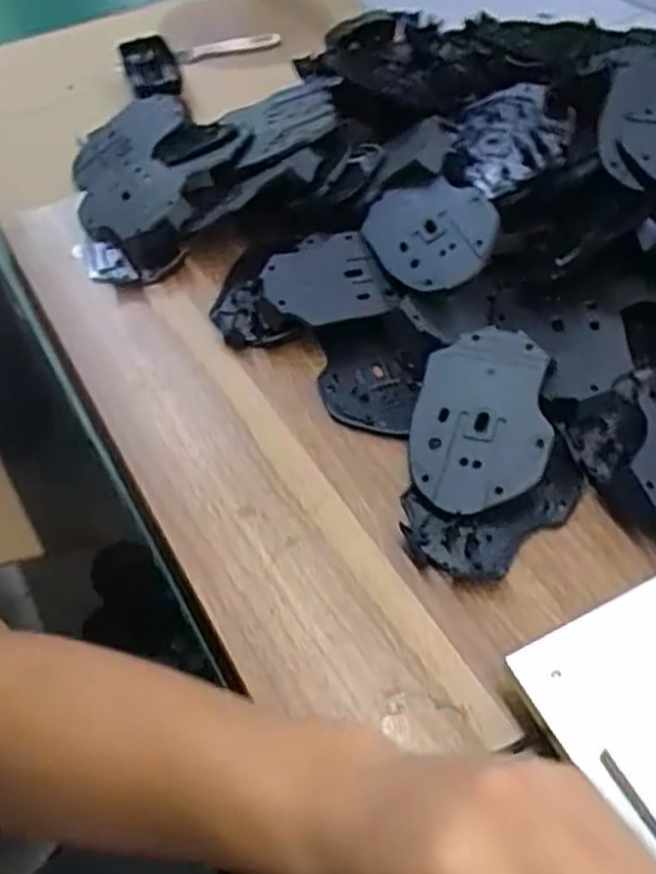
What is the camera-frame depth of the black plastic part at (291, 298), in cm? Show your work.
Opposite edges: (210, 318), (380, 269)
Actual size across the line of sight ≈ 11.7 cm
Apparent size = √((380 - 210)² + (318 - 269)²) = 177 px
Focal length ≈ 780 px
Distance = focal length · actual size / apparent size = 780 · 11.7 / 177 = 51.6 cm
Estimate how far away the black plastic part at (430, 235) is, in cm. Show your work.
Opposite edges: (360, 231), (499, 231)
Actual size across the line of sight ≈ 8.9 cm
Apparent size = 499 - 360 = 139 px
Distance = focal length · actual size / apparent size = 780 · 8.9 / 139 = 49.9 cm
